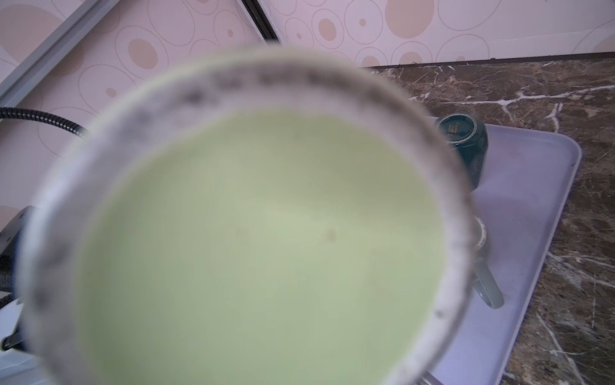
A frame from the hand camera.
**Question:** Quick one: pixel x=548, y=303 nearer the lens than pixel x=157, y=71? Answer yes or no.
**Answer:** Yes.

**Question:** Quick one: pixel x=519, y=290 nearer the lens than pixel x=310, y=344? Answer yes or no.
**Answer:** No.

**Question:** Quick one: pixel x=293, y=366 nearer the lens than pixel x=303, y=36? Answer yes or no.
**Answer:** Yes.

**Question:** depth from camera for pixel x=514, y=268
No need to be exact.
**Answer:** I'd say 28 cm.

**Question:** Using depth, how far is pixel x=519, y=290 from pixel x=303, y=36? No need to be exact.
**Answer:** My estimate is 75 cm.

